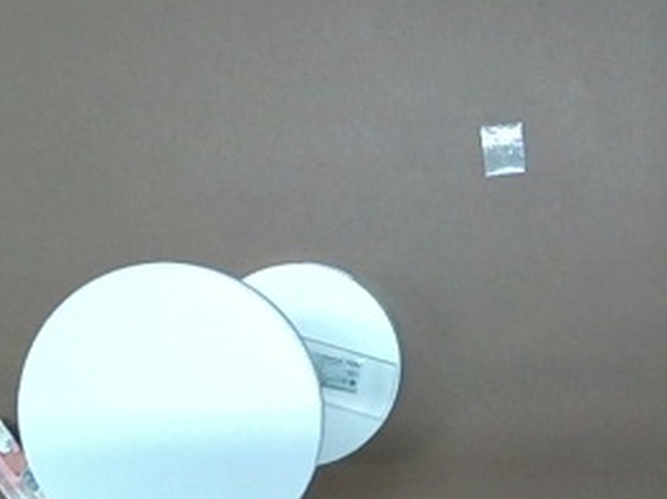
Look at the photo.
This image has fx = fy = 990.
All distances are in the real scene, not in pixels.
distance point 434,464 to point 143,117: 0.27 m
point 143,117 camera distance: 0.60 m
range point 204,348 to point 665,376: 0.33 m
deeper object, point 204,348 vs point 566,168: point 566,168
